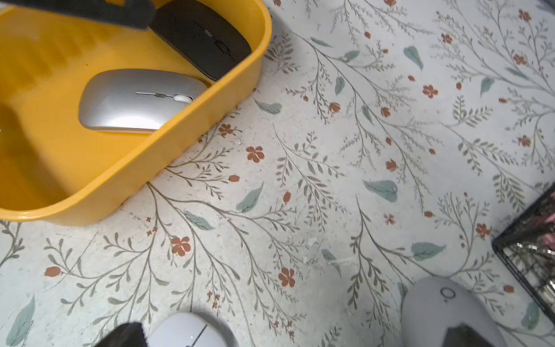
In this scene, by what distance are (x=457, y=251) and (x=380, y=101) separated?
0.497 ft

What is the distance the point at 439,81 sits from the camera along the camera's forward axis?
335 millimetres

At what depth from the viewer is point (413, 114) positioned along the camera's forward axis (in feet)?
1.04

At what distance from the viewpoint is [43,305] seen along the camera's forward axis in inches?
9.53

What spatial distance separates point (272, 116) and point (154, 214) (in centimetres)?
13.2

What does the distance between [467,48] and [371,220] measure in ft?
0.79

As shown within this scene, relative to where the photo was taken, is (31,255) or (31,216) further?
(31,255)

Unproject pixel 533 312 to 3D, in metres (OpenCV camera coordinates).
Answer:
(0.214, 0.107, 0.254)

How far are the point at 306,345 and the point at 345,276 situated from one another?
0.183ft

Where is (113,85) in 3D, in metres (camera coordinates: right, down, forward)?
(-0.139, -0.070, 0.278)

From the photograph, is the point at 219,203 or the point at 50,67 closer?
the point at 219,203

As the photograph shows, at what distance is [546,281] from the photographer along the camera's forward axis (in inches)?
10.05

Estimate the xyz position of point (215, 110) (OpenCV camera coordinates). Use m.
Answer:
(-0.051, -0.049, 0.264)

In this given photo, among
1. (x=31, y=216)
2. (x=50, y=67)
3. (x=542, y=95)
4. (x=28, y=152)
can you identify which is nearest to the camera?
(x=31, y=216)

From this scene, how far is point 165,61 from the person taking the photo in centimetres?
31.9

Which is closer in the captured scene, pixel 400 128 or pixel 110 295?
pixel 110 295

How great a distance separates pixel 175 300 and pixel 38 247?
11.1 centimetres

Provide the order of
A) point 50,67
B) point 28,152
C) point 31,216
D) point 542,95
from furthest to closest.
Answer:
point 542,95
point 50,67
point 28,152
point 31,216

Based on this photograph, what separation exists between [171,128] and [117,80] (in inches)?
3.76

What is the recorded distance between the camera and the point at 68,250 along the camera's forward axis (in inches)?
10.07

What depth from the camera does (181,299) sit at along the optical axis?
0.25m

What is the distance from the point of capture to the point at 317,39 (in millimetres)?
346

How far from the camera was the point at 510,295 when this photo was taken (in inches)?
10.17
